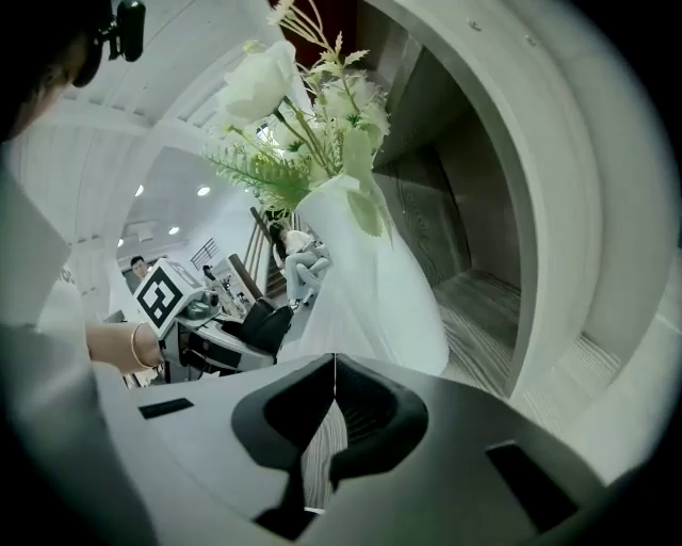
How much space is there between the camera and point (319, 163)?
0.107 meters

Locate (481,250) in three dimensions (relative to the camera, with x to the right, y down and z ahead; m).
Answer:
(0.270, -0.047, 0.248)

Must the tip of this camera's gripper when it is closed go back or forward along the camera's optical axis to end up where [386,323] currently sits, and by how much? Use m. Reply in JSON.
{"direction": "forward", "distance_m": 0.034}

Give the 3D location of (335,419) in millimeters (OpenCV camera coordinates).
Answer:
(-6, 195, 174)

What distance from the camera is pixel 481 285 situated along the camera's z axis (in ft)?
0.796

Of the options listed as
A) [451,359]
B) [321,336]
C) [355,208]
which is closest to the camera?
[355,208]

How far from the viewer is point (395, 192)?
0.261m

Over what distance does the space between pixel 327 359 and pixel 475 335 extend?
214 millimetres

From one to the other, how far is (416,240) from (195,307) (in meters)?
0.366

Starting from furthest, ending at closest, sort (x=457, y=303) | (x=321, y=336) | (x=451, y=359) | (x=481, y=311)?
(x=321, y=336)
(x=457, y=303)
(x=481, y=311)
(x=451, y=359)

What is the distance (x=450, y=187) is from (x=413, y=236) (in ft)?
0.397

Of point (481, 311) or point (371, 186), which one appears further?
point (481, 311)

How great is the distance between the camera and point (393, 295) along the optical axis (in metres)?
0.131

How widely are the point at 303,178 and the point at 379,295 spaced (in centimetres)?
11.1

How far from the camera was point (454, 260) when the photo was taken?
0.295m

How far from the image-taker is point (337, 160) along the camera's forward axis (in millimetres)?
104

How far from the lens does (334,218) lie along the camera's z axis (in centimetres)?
11.7

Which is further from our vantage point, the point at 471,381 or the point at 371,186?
the point at 471,381

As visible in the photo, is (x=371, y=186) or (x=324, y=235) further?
(x=324, y=235)

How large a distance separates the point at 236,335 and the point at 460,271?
17.24 inches

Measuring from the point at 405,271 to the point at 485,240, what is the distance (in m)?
0.235

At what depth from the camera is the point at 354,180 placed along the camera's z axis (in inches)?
3.67

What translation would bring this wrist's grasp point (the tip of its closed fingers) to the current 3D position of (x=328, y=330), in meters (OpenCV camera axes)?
(-0.019, 0.085, 0.285)

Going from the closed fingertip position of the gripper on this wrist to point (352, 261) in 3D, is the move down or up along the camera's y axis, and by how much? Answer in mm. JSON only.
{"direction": "up", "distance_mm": 63}

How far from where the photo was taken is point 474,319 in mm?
197

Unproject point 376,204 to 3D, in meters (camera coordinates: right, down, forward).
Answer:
(0.021, -0.040, 0.085)

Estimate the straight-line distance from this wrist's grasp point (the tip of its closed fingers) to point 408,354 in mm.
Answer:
92
